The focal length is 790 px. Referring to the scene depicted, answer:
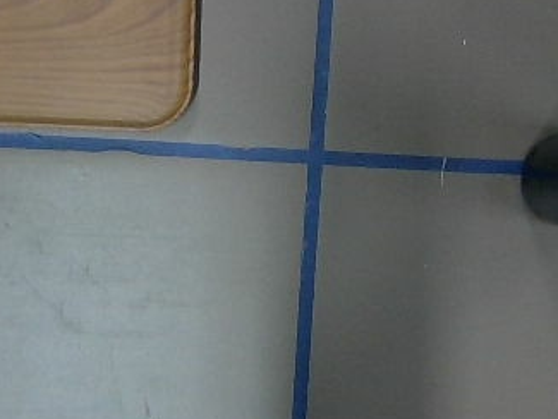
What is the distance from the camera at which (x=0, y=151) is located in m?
0.53

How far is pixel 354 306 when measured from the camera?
0.55 meters

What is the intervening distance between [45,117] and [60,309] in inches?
5.22

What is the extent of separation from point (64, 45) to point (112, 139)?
0.235ft

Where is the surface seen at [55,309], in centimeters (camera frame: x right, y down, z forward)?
(-15.4, 6.9, 53.8)

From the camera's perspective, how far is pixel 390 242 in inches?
21.78

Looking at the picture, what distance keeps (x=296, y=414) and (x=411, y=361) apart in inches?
3.44

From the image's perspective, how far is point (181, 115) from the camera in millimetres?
536

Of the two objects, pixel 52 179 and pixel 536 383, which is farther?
pixel 536 383

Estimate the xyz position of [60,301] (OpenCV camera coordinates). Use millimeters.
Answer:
(-150, 63, 538)

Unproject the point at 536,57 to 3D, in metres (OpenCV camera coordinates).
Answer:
(0.174, -0.103, 0.553)

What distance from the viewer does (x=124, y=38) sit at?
52.9 centimetres

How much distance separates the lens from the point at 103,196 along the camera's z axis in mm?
536

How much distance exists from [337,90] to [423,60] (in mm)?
61

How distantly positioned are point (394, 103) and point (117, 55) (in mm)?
191

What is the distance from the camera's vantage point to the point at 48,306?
53.8cm

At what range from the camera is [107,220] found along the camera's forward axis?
0.54 m

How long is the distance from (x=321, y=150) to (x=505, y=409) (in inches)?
8.66

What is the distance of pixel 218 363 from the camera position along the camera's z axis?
549 mm
